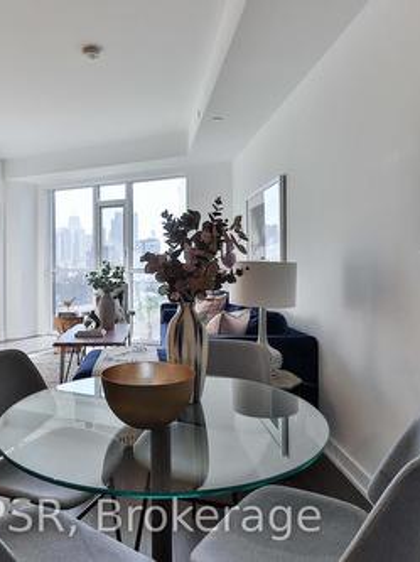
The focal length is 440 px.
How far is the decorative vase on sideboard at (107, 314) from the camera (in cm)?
449.6
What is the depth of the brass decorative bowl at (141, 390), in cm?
131.3
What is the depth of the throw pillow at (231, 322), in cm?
360.1
